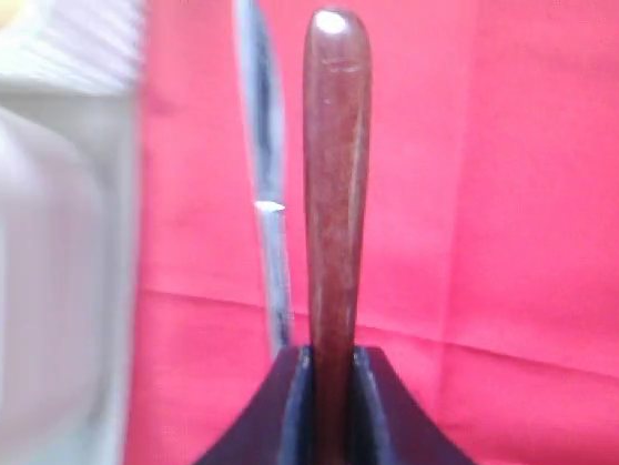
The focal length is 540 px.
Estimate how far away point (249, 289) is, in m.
0.261
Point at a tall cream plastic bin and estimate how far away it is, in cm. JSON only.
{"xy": [40, 219], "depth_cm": 20.8}
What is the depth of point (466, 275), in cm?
24.8
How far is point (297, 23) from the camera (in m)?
0.259
